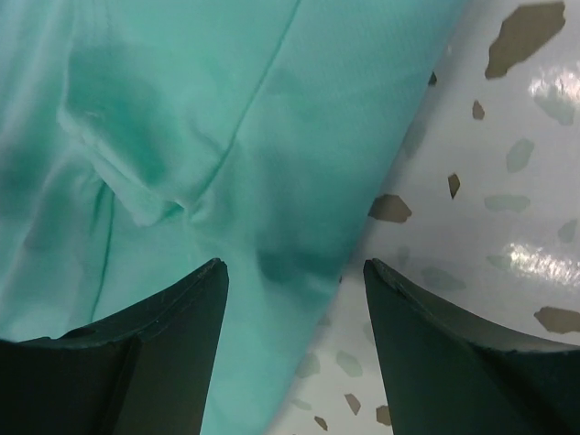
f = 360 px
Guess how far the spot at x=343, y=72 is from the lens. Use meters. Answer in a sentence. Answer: The range from the camera to the spot at x=343, y=72 is 0.124 meters.
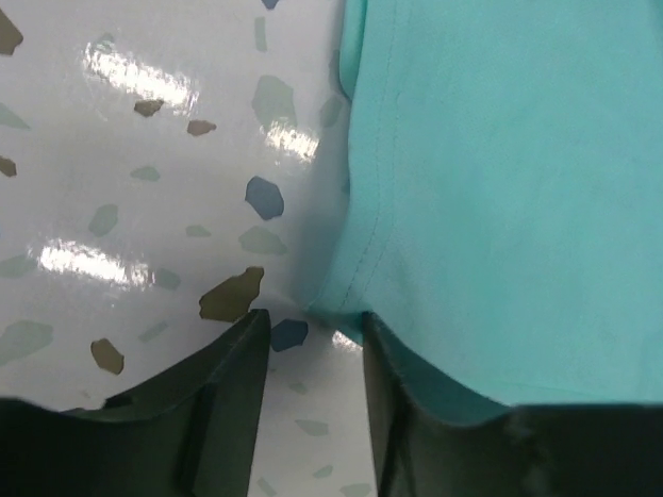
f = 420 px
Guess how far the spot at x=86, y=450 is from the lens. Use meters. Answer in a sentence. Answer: The range from the camera to the spot at x=86, y=450 is 0.044 meters.
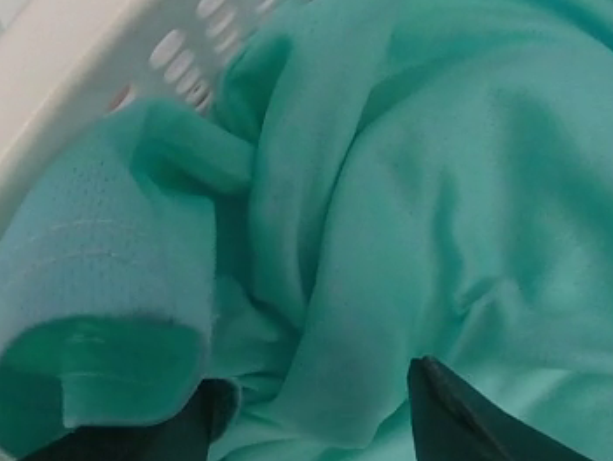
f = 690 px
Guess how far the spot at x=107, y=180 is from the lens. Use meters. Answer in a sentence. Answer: The range from the camera to the spot at x=107, y=180 is 0.105 meters.
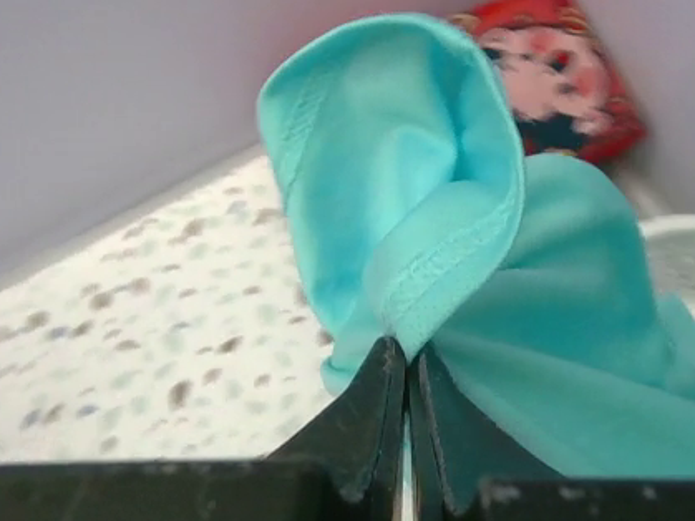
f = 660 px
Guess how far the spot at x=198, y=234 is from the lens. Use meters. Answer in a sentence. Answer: The range from the camera to the spot at x=198, y=234 is 0.644 meters.
